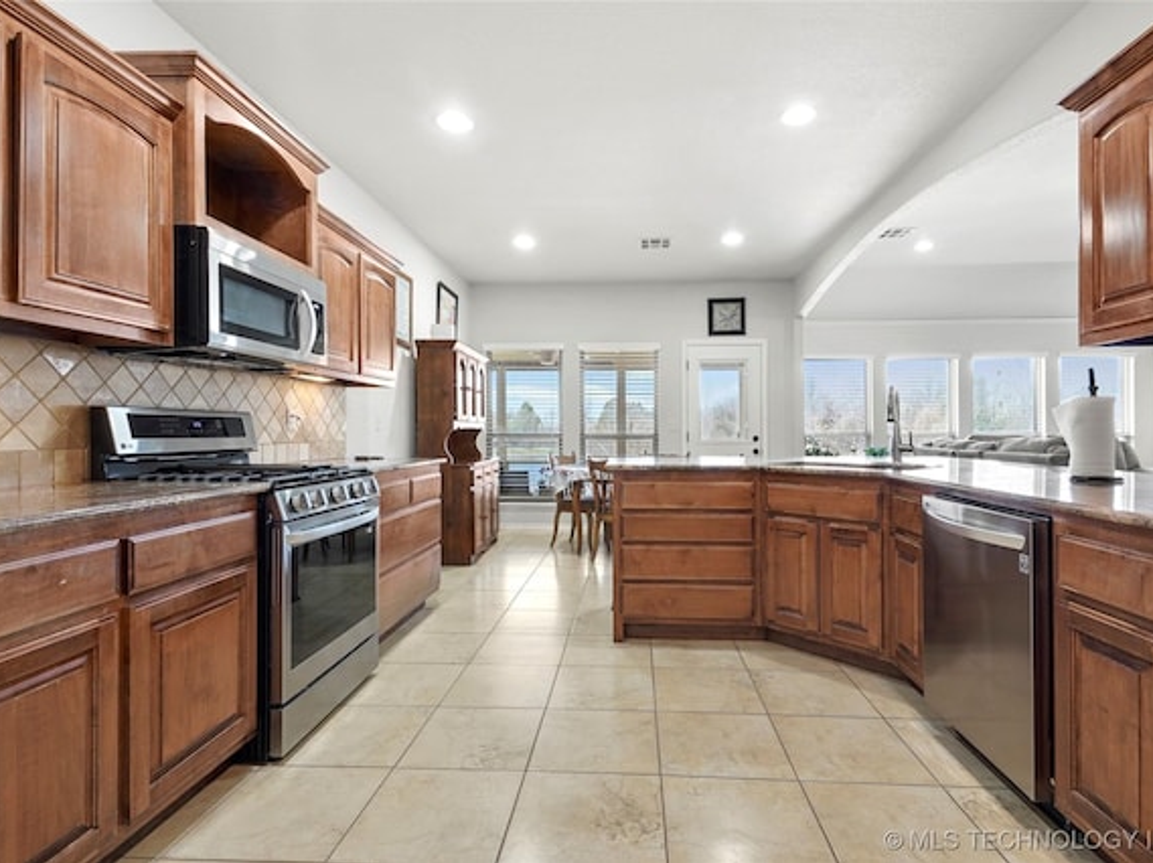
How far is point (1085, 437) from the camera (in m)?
2.06
